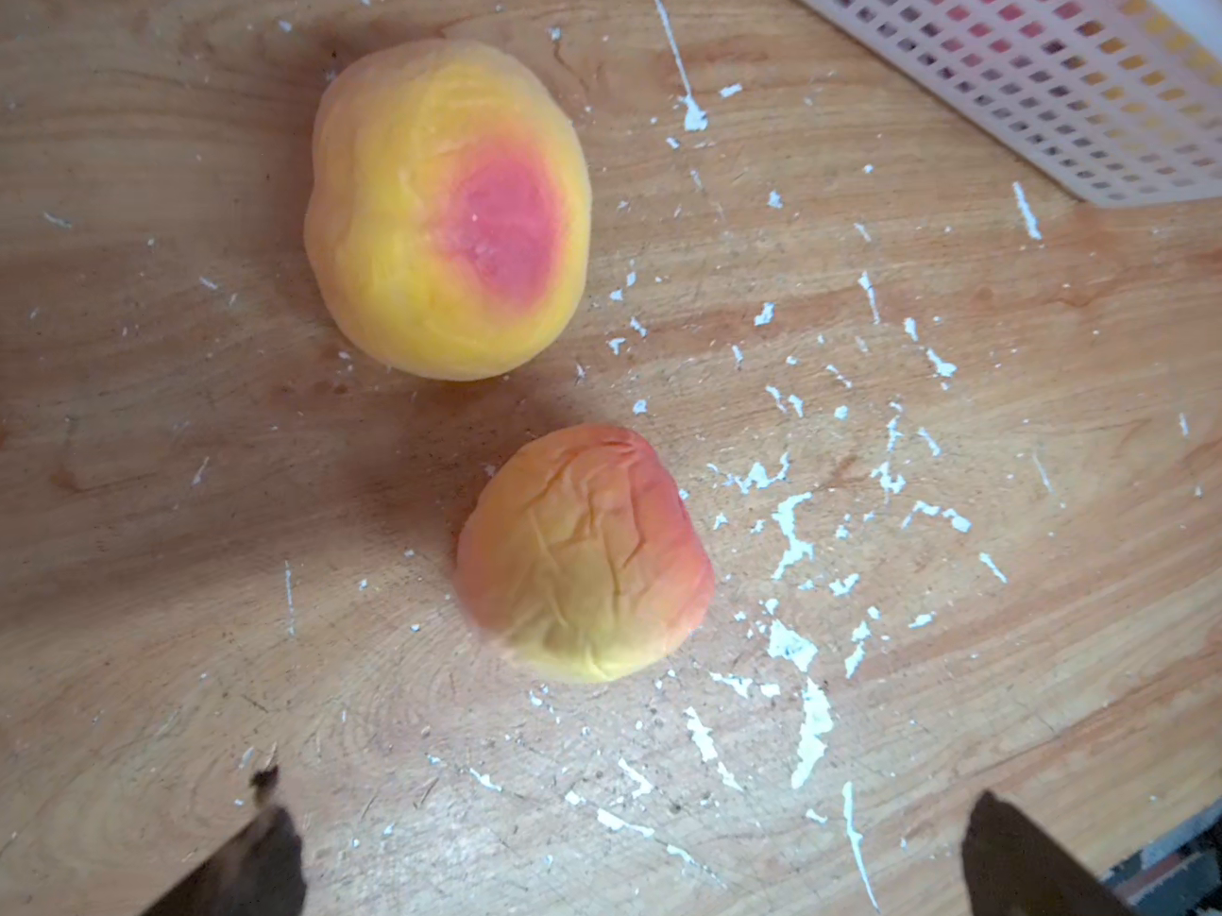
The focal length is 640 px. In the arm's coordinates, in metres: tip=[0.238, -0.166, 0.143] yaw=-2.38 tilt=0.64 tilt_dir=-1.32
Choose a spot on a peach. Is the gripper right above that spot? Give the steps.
Peach: pixel (586, 579)
Going straight down, the gripper lands at: (487, 672)
Offset right in the picture ≈ 0.013 m
Offset up in the picture ≈ 0.033 m
Picture right, in the arm's axes = (cos(yaw), sin(yaw)) = (cos(-2.38), sin(-2.38)) = (-0.724, -0.690)
Picture up, in the arm's axes = (-sin(yaw), cos(yaw)) = (0.690, -0.724)
Move = offset right × picture right + offset up × picture up = 0.013 × (-0.724, -0.690) + 0.033 × (0.690, -0.724) = (0.013, -0.033) m
Goal = tip + move = (0.238, -0.166) + (0.013, -0.033) = (0.251, -0.199) m
Distance to move = √(0.013² + (-0.033)²) = 0.035 m
Lined up (within 0.02 m)? 0.035 ≥ 0.02, so no
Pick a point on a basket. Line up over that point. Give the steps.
Basket: pixel (1077, 43)
Going straight down, the gripper lands at: (487, 672)
Offset right in the picture ≈ 0.186 m
Offset up in the picture ≈ 0.198 m
Picture right, in the arm's axes = (cos(yaw), sin(yaw)) = (cos(-2.38), sin(-2.38)) = (-0.724, -0.690)
Picture up, in the arm's axes = (-sin(yaw), cos(yaw)) = (0.690, -0.724)
Move = offset right × picture right + offset up × picture up = 0.186 × (-0.724, -0.690) + 0.198 × (0.690, -0.724) = (0.002, -0.272) m
Goal = tip + move = (0.238, -0.166) + (0.002, -0.272) = (0.240, -0.438) m
Distance to move = √(0.002² + (-0.272)²) = 0.272 m
Already lined up (within 0.02 m)? 0.272 ≥ 0.02, so no
